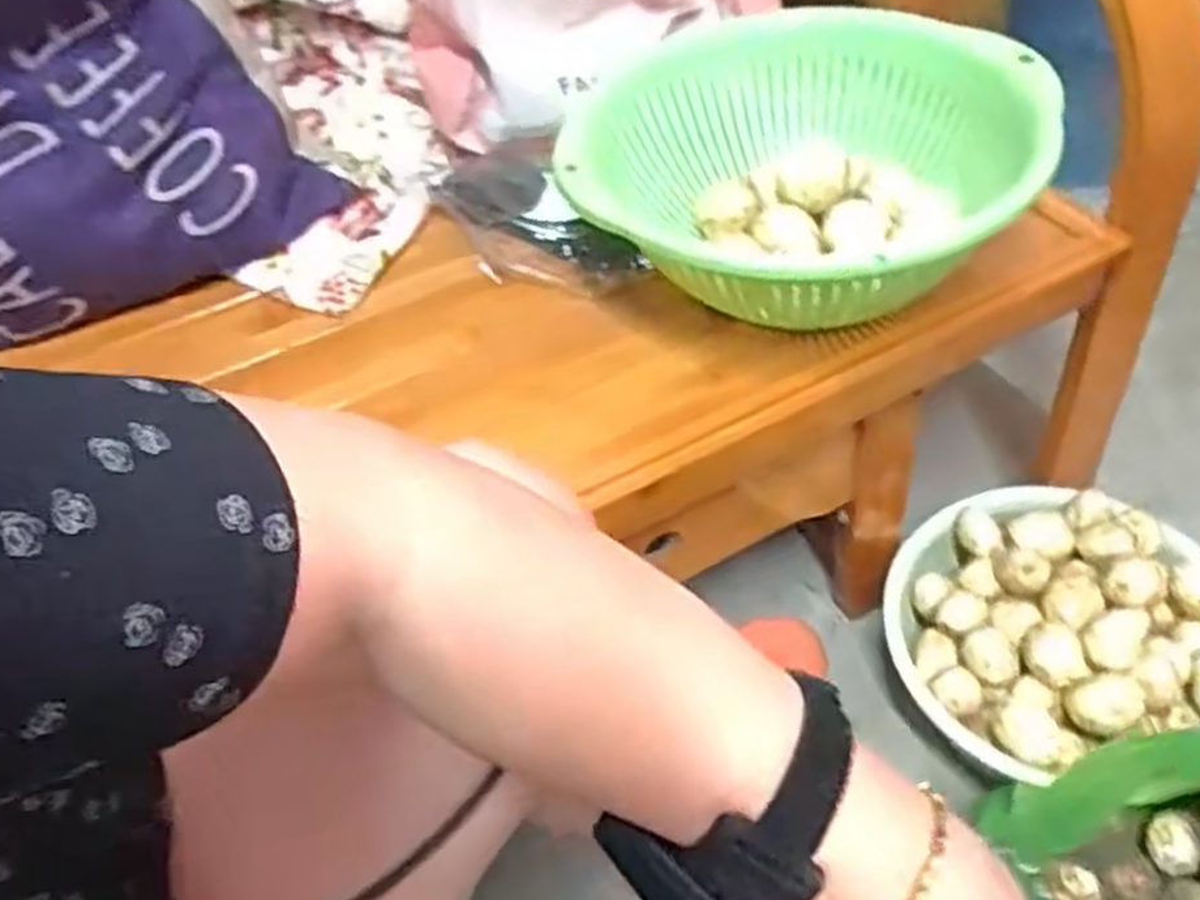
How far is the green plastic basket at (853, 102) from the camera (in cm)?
62.3
